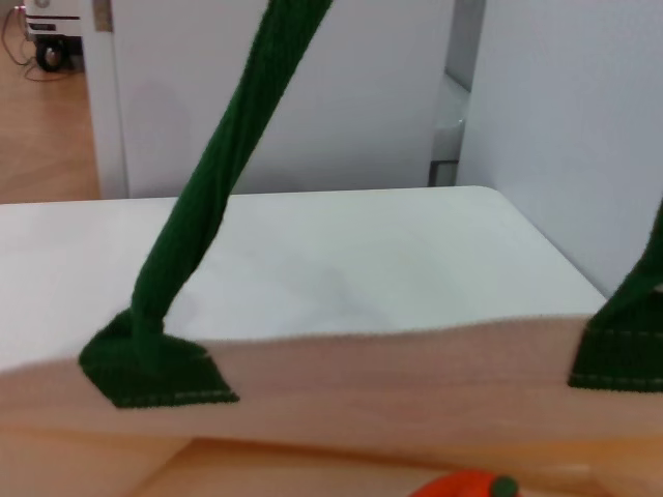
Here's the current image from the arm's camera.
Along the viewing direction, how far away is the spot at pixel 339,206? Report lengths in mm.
~694 millimetres
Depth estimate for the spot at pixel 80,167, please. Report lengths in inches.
~99.3 inches
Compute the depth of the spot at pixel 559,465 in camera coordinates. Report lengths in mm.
~383 millimetres
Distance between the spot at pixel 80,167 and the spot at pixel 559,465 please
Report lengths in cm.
~247.8 centimetres
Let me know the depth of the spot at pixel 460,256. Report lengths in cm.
~60.9 centimetres
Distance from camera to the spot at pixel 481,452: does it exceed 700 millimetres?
No
